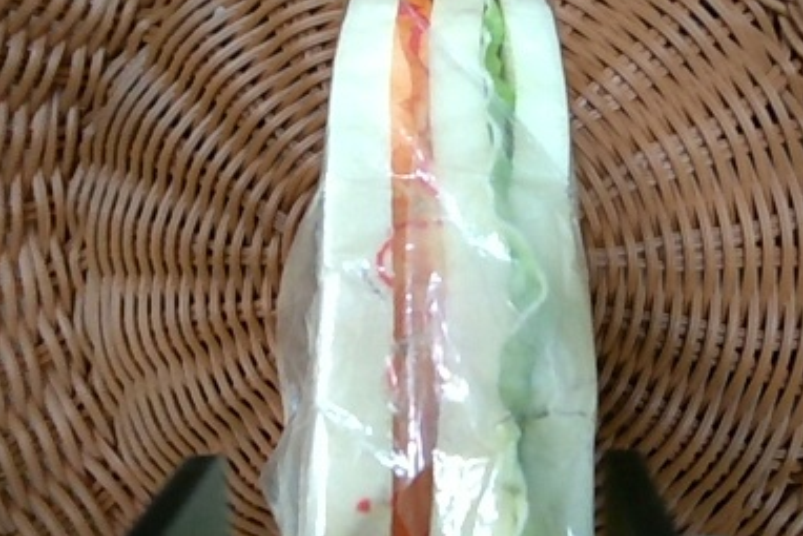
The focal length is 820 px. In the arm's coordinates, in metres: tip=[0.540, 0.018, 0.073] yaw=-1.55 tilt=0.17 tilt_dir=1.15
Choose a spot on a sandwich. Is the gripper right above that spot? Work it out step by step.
Sandwich: at (440, 358)
Where the gripper would land: (406, 441)
Error right in the picture: about 0.012 m
Error up in the picture: about 0.025 m
Picture right, in the arm's axes = (cos(yaw), sin(yaw)) = (cos(-1.55), sin(-1.55)) = (0.021, -1.000)
Picture up, in the arm's axes = (-sin(yaw), cos(yaw)) = (1.000, 0.021)
Move = error right * picture right + error up * picture up = 0.012 * (0.021, -1.000) + 0.025 * (1.000, 0.021) = (0.025, -0.011) m
Goal = tip + move = (0.540, 0.018) + (0.025, -0.011) = (0.565, 0.007) m
Length of the move = sqrt(0.025^2 + (-0.011)^2) = 0.027 m
Lined up (within 0.02 m)? 0.027 >= 0.02, so no
